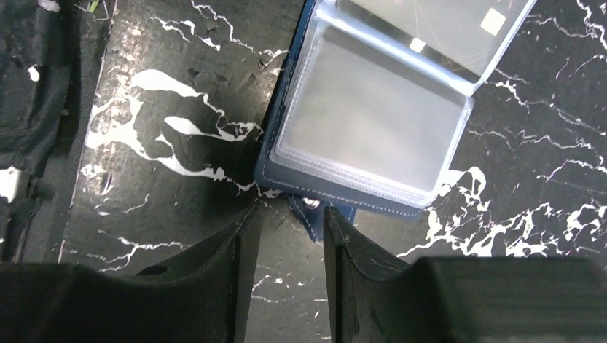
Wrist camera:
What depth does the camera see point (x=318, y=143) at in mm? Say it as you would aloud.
One hundred forty-three millimetres.

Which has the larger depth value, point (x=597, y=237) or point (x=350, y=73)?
Point (x=597, y=237).

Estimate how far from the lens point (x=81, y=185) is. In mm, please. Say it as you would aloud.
One hundred thirty-four millimetres.

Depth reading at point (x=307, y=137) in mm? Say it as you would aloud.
One hundred forty-one millimetres.

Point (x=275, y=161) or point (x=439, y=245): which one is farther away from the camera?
Point (x=439, y=245).

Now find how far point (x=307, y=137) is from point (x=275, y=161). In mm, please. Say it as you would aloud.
Eighteen millimetres.

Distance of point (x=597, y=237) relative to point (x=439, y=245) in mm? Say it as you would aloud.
One hundred fifty-seven millimetres.

